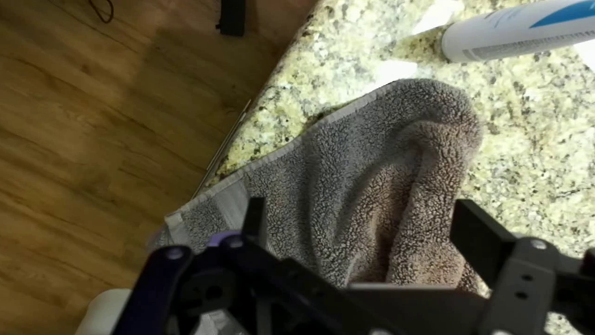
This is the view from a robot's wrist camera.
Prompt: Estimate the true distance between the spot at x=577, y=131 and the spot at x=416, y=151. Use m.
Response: 0.200 metres.

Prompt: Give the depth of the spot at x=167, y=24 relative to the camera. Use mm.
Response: 1064 millimetres.

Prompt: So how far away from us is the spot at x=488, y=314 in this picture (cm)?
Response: 7.5 centimetres.

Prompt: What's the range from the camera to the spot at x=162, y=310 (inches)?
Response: 3.3 inches.

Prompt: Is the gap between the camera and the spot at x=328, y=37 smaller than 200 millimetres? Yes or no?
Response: No.

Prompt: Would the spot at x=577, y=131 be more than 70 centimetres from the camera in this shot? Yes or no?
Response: No.

